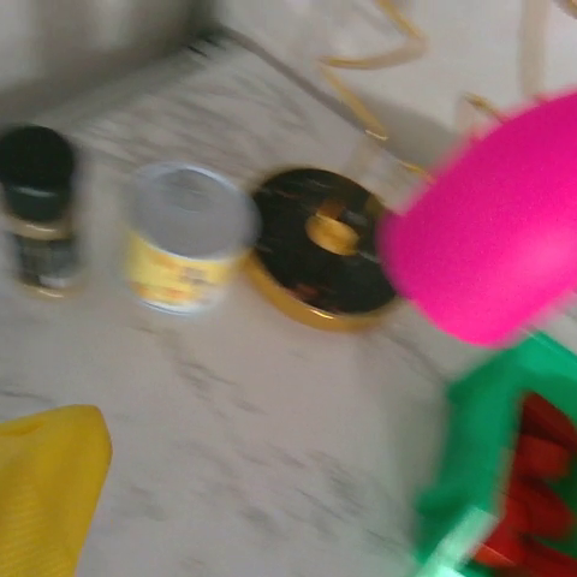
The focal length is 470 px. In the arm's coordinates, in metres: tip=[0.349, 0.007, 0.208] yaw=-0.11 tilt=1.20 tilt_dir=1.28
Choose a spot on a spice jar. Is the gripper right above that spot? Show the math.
Spice jar: at (33, 161)
Going straight down, the gripper lands at: (181, 551)
Gap right in the picture: about -0.111 m
Gap up in the picture: about 0.132 m
Picture right, in the arm's axes = (cos(yaw), sin(yaw)) = (cos(-0.11), sin(-0.11)) = (0.994, -0.110)
Picture up, in the arm's axes = (-sin(yaw), cos(yaw)) = (0.110, 0.994)
Move = gap right * picture right + gap up * picture up = -0.111 * (0.994, -0.110) + 0.132 * (0.110, 0.994) = (-0.096, 0.143) m
New position = tip + move = (0.349, 0.007) + (-0.096, 0.143) = (0.253, 0.150) m
Distance to move = sqrt((-0.096)^2 + 0.143^2) = 0.172 m
Lined up (within 0.02 m)? 0.172 >= 0.02, so no
